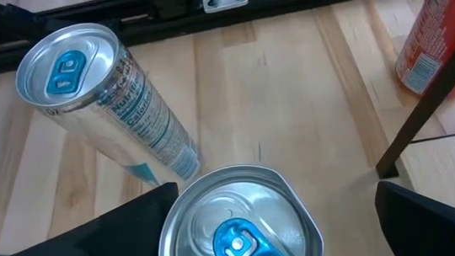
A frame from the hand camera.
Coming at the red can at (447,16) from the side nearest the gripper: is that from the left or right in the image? left
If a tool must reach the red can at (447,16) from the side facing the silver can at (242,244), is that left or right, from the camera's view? left
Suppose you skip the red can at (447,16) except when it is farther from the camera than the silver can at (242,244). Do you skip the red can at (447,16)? no
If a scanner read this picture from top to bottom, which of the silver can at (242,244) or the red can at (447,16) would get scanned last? the silver can
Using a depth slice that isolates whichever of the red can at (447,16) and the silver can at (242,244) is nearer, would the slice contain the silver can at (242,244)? yes
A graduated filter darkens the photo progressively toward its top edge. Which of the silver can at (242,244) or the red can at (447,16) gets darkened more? the red can
